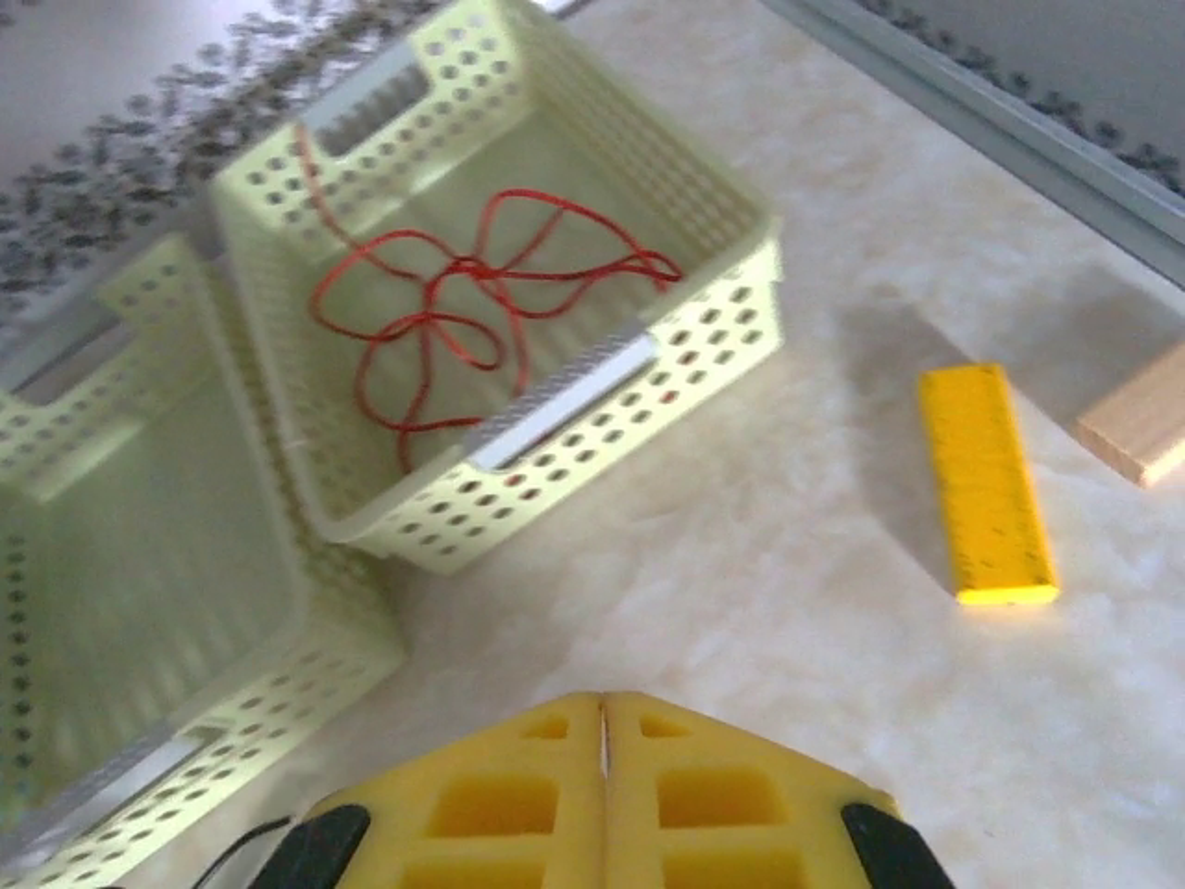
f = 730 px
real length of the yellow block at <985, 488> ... 92mm.
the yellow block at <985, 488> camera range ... 259mm.
